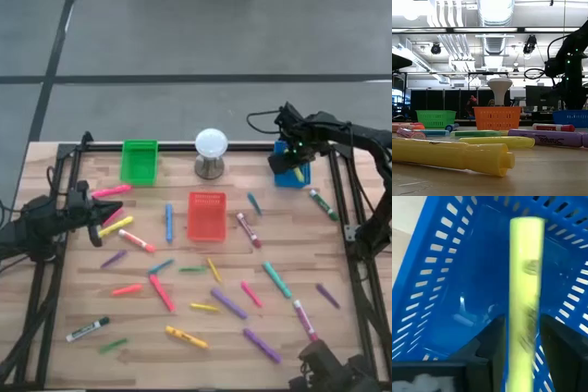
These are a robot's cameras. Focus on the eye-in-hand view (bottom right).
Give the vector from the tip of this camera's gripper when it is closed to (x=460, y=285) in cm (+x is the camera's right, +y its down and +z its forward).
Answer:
(-4.6, -2.4, 3.8)

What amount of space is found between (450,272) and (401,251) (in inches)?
1.70

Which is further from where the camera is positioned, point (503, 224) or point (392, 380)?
point (503, 224)

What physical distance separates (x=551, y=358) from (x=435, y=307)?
0.321 ft

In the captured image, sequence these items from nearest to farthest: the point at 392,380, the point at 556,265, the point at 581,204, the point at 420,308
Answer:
the point at 392,380
the point at 581,204
the point at 420,308
the point at 556,265

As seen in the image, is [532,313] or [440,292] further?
[440,292]

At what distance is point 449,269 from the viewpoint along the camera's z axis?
0.454ft

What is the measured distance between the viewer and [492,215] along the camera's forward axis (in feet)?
0.43

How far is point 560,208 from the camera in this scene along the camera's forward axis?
9.9 cm

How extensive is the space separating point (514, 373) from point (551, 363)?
0.03m

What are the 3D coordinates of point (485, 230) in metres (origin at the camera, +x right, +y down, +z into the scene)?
(-0.003, -0.048, 0.133)

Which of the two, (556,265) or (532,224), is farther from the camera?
(556,265)

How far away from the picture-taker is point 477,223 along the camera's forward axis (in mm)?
132

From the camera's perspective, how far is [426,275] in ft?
0.34

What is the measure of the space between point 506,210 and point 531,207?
25 mm

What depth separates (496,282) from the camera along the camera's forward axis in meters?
0.14

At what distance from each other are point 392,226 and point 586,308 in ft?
0.51

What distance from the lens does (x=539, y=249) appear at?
0.09 m

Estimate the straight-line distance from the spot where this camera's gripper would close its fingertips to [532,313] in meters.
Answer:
0.01

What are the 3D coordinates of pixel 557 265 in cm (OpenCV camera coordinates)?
(5.5, -2.3, 13.9)

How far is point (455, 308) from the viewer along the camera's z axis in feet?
0.49

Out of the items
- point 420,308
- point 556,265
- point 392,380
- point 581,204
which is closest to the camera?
point 392,380

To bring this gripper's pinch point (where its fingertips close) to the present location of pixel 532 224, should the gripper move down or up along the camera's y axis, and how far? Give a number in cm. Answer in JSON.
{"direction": "up", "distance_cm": 5.3}

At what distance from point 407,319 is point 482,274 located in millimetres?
63

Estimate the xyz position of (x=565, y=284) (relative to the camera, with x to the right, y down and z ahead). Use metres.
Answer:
(0.063, -0.008, 0.143)

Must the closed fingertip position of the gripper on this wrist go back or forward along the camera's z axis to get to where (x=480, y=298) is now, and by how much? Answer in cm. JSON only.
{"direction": "forward", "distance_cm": 4.0}

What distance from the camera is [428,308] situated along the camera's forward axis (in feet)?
0.44
